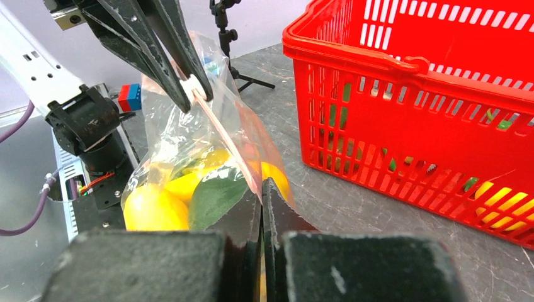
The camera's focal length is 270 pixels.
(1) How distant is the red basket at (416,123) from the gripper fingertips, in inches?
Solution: 9.3
